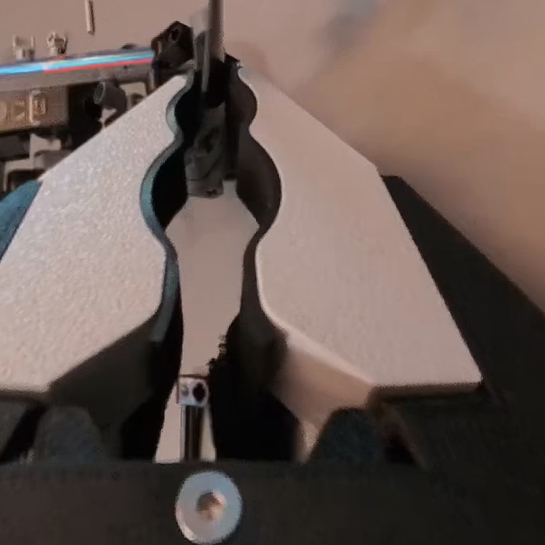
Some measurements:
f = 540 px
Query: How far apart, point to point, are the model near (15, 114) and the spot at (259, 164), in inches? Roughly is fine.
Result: 4
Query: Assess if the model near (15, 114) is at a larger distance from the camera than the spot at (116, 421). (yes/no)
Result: Yes.
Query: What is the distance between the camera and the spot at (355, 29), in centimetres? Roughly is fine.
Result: 17
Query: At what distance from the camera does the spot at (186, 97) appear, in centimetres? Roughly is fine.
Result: 11
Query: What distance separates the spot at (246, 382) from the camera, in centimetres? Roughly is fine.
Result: 17
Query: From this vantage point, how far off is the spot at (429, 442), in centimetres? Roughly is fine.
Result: 7
